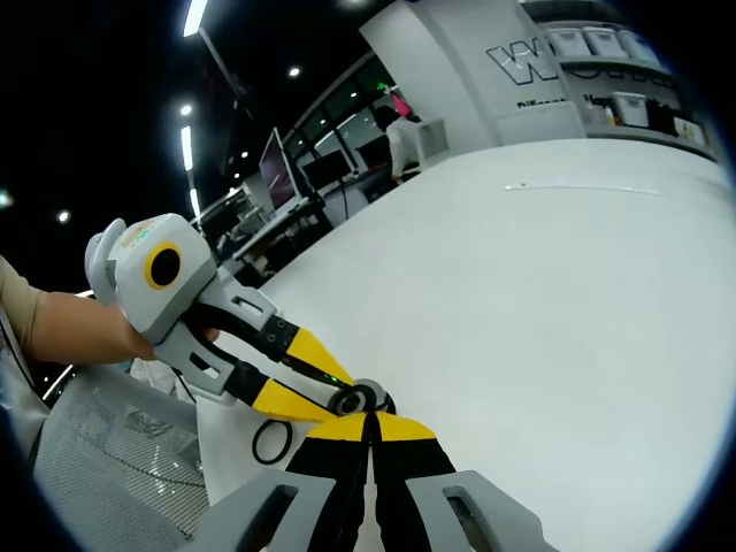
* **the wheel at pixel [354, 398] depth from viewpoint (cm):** 13.6
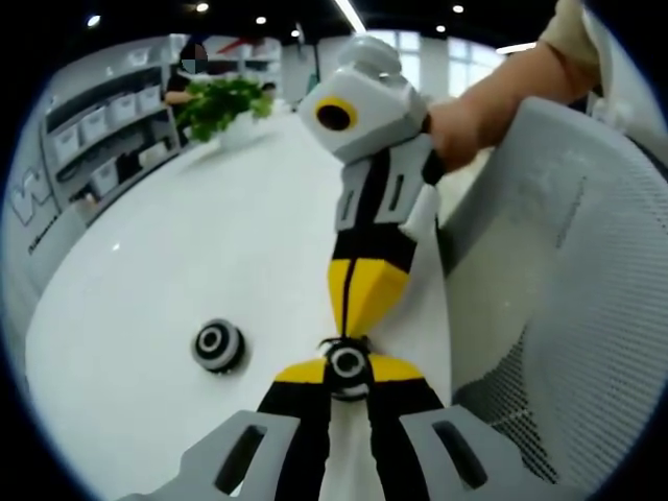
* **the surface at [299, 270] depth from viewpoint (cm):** 20.7
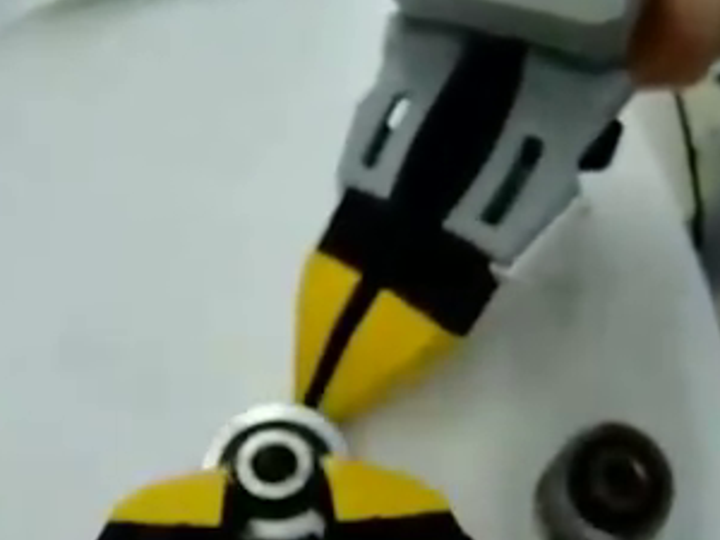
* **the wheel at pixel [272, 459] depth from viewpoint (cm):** 13.0
